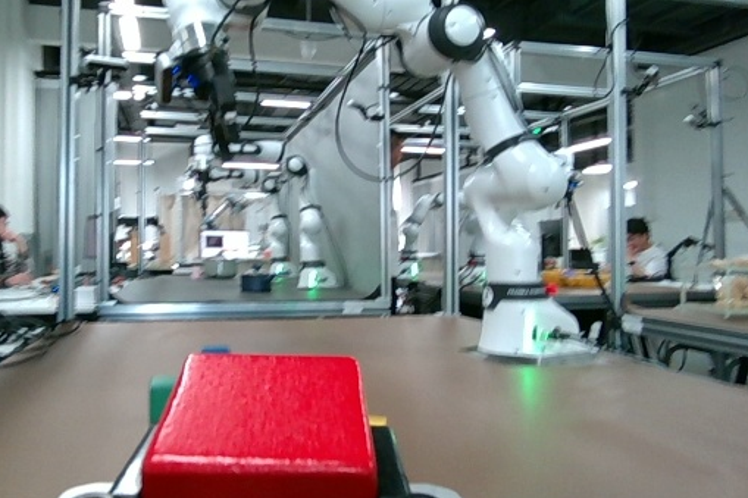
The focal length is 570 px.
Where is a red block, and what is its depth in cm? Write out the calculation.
Position in the image: (262, 475)
Opposite edges: (143, 470), (375, 470)
Apparent size = 375 − 143 = 232 px
Actual size ≈ 4.6 cm
Distance from the camera = focal length × actual size ÷ apparent size = 570 × 4.6 ÷ 232 = 11.3 cm
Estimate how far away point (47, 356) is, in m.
1.168
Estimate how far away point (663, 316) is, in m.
1.745
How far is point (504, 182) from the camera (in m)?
1.060
